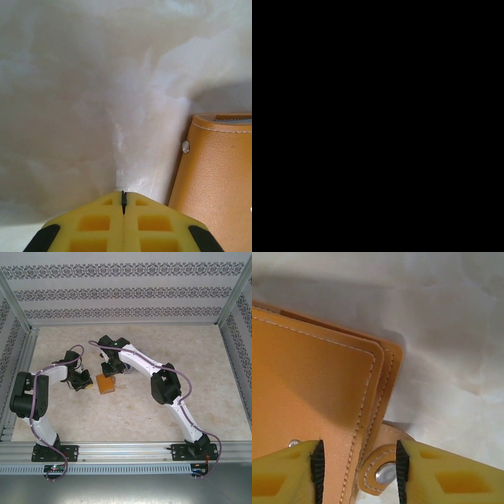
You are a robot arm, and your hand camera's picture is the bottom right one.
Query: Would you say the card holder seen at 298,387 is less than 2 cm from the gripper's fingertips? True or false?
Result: false
